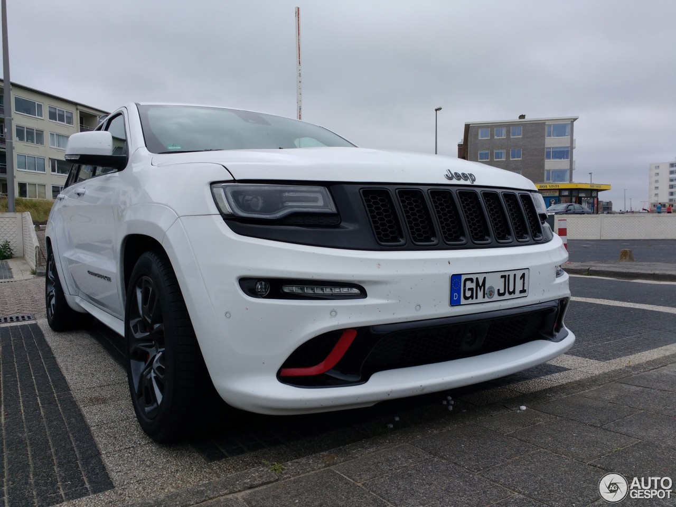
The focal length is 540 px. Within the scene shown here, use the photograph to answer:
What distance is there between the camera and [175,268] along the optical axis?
6.90 ft

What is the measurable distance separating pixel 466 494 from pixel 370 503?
1.05ft

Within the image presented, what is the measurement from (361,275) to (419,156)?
0.88m

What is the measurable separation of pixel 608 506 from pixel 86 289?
3375mm

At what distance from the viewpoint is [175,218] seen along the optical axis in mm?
2135

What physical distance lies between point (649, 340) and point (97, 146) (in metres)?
4.11

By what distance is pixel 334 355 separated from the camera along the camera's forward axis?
1.99m

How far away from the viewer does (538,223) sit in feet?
9.23

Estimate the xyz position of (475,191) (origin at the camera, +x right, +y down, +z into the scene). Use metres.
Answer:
(0.63, -0.28, 2.46)

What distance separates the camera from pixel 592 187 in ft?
148

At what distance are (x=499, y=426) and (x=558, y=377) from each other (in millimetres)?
1017

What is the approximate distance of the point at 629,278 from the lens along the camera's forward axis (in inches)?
339

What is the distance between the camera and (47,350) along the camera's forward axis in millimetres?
4156

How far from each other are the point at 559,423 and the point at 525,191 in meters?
1.15

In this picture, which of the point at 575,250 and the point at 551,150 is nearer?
the point at 575,250

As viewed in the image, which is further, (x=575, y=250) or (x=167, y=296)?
(x=575, y=250)

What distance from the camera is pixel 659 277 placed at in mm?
8367

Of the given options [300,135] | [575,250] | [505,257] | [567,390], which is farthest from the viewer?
[575,250]

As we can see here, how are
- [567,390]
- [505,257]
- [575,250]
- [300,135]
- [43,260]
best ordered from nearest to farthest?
[505,257]
[567,390]
[300,135]
[43,260]
[575,250]

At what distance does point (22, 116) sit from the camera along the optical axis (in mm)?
52969

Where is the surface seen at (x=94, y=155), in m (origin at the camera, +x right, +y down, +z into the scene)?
(-1.32, -0.54, 2.94)

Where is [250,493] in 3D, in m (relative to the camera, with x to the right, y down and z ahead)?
(-0.29, 0.80, 1.81)

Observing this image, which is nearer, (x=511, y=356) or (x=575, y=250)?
(x=511, y=356)
